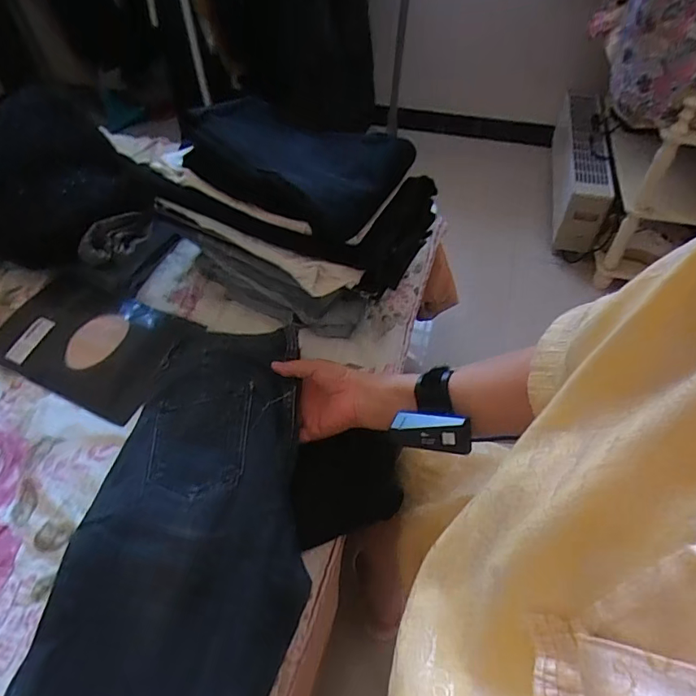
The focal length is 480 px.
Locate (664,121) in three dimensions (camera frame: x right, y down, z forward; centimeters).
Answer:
(76.4, -54.6, 116.8)

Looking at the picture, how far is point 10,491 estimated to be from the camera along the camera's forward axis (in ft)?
1.76

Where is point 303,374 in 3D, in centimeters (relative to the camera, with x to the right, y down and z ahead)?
(-5.0, 3.0, 55.0)

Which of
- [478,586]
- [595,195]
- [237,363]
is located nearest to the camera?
[478,586]

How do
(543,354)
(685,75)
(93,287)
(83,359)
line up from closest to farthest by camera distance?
(543,354) < (83,359) < (93,287) < (685,75)

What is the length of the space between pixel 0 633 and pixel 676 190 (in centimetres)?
152.6

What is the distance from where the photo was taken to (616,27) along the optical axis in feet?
4.60

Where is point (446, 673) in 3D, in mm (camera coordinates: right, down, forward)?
(57, 186, 277)

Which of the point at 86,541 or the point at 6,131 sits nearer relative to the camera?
the point at 86,541

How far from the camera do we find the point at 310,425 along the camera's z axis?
0.55 meters

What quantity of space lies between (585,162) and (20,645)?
1.74m

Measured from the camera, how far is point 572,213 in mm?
1466

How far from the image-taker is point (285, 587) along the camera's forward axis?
45.0cm

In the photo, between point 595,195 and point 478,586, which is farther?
point 595,195

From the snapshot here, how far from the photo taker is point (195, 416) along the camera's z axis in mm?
548

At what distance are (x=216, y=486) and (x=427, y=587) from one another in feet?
0.84

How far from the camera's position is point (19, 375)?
0.64 m

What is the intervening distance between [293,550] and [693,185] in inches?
50.91

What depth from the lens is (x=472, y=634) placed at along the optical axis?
0.27m

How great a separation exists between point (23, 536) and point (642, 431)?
57.0cm

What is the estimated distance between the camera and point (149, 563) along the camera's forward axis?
0.45 meters

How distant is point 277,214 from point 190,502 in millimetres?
364

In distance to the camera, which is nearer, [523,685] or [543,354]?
[523,685]
